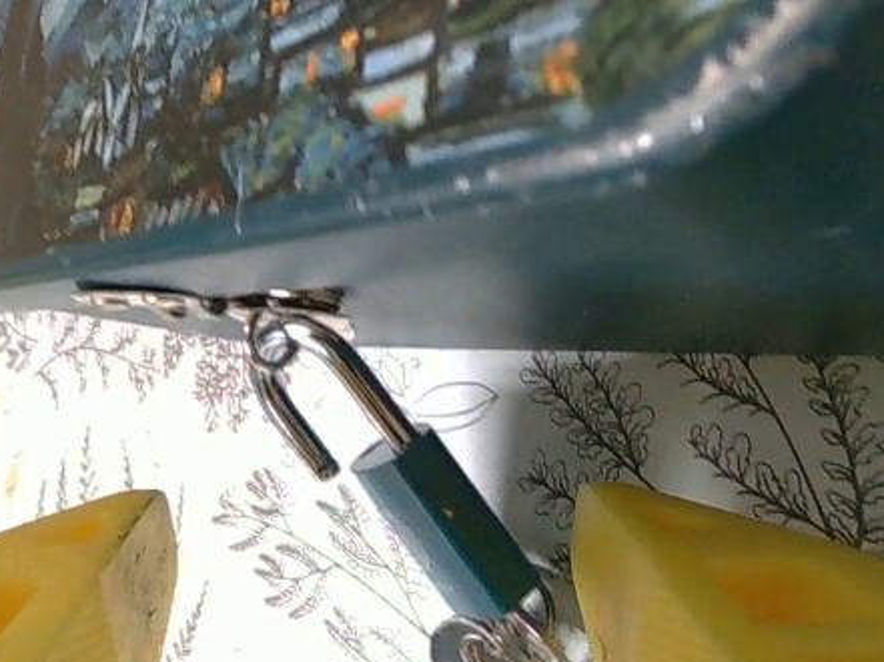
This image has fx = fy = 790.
**Question:** by how far is the padlock at (x=409, y=474) above or below the gripper axis in the wrist cam image
[millimetres]
**Answer:** up 4

**Question:** How far is the padlock at (x=409, y=474) from where the picture was taken? [millimetres]
**Answer:** 95

**Question:** distance left right from fingers to the padlock at (x=409, y=474)? [millimetres]
**Answer:** right 4

